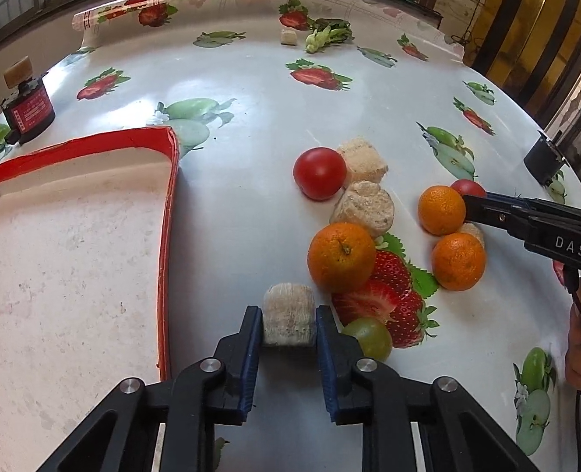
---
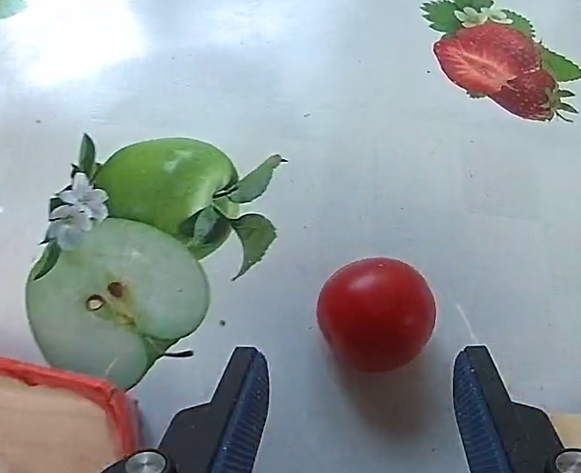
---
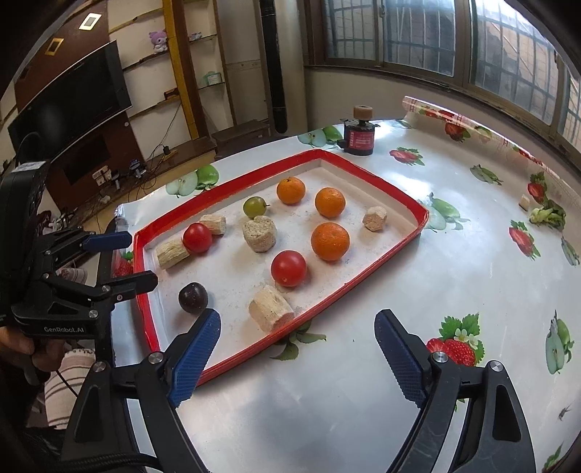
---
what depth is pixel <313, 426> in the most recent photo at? Close to 123 mm.
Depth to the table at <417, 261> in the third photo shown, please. 210 mm or so.
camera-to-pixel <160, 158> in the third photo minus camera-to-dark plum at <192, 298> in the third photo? About 1387 mm further away.
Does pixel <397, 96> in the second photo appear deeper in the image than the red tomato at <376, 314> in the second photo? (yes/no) yes
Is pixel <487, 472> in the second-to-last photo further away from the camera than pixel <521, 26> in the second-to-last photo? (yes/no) no
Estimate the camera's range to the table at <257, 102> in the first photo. 229 mm.
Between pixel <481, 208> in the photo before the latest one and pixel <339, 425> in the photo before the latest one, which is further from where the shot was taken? Looks like pixel <481, 208> in the photo before the latest one.
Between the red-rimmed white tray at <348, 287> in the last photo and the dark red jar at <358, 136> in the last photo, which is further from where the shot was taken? Farther: the dark red jar
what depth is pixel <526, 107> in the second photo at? I'd estimate 212 mm.
